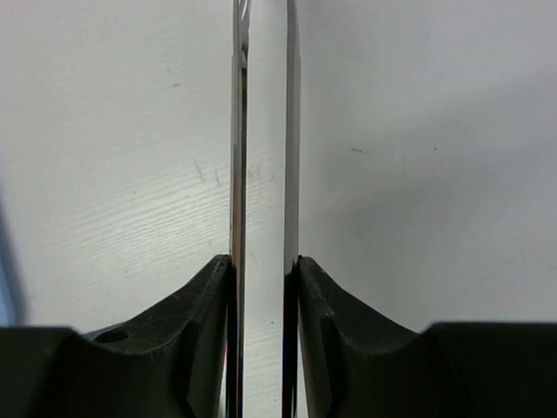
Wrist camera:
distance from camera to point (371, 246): 248 millimetres
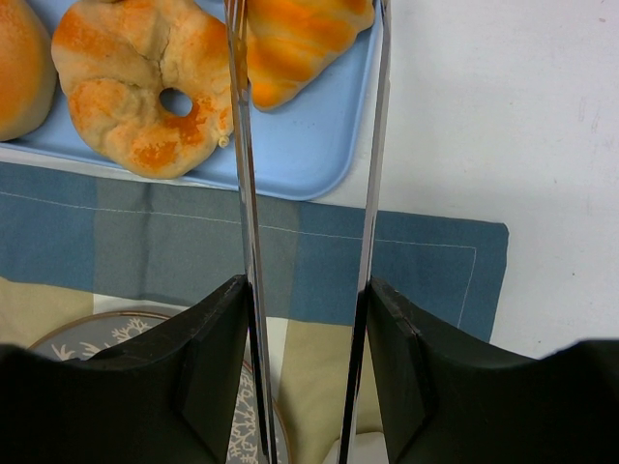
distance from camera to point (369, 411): 263 millimetres
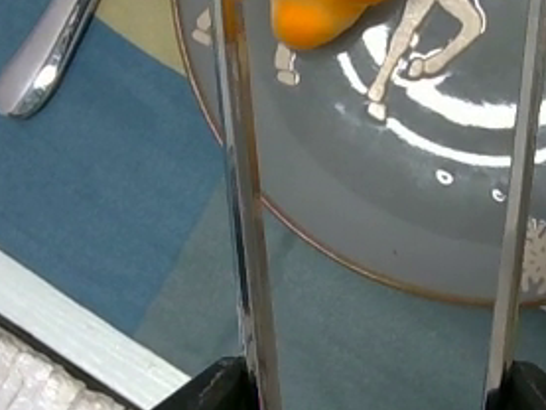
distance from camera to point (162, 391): 303 millimetres
